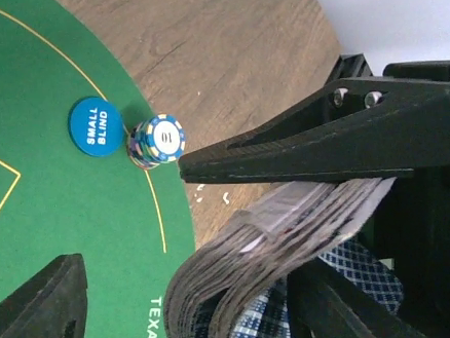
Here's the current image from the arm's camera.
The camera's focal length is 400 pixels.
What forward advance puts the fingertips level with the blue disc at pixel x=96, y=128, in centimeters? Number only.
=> 22.4
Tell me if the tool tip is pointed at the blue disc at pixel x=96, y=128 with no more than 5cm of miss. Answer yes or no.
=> no
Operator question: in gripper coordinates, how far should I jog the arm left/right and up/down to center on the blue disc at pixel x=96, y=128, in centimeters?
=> 7.2 to the left, 6.5 down
